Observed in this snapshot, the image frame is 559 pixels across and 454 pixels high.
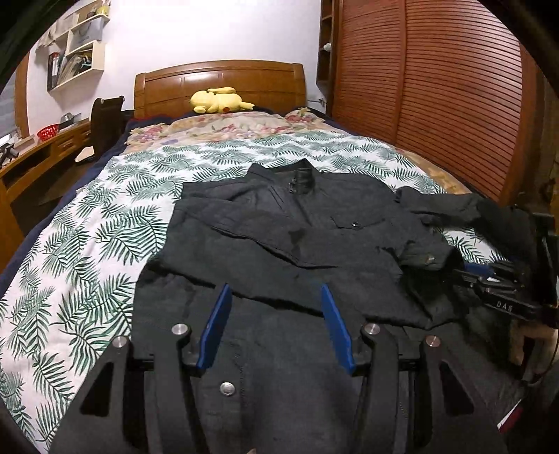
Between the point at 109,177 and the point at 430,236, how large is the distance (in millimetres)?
945

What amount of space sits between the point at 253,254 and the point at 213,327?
0.724 feet

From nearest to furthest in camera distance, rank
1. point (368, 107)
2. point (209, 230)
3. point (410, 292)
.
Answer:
point (410, 292) < point (209, 230) < point (368, 107)

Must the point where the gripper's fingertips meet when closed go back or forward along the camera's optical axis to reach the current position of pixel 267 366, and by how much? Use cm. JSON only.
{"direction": "forward", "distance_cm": 4.2}

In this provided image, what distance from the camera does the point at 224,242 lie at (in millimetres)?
310

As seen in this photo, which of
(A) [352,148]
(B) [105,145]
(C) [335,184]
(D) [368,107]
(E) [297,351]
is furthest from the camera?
(D) [368,107]

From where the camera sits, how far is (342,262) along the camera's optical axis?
0.990 feet

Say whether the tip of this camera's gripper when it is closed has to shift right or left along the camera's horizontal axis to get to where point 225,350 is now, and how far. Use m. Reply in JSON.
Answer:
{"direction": "left", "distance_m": 0.052}

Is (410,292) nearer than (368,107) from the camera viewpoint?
Yes

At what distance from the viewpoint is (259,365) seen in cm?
17.4

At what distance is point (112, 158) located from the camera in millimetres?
741

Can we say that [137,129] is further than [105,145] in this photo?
Yes

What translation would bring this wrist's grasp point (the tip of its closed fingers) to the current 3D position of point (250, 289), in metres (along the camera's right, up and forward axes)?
(-0.032, -0.033, 0.118)

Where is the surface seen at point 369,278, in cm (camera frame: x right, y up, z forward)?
(12.6, -6.3, 27.2)

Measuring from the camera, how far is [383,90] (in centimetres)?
92.2

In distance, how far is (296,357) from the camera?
180mm

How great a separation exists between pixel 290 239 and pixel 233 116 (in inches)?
50.91

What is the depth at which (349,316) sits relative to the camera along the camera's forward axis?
0.083 meters

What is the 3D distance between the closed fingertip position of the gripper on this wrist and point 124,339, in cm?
9.3

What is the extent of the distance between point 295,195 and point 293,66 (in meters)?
1.744

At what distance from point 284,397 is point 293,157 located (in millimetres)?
645

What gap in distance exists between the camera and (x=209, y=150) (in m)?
0.784

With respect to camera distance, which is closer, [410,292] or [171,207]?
[410,292]

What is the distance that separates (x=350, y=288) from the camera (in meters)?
0.259

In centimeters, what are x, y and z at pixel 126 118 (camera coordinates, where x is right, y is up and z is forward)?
(-113.6, 85.3, 114.5)

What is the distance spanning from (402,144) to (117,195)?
1.232m

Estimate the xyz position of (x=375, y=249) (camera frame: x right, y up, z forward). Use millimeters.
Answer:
(160, -28, 324)
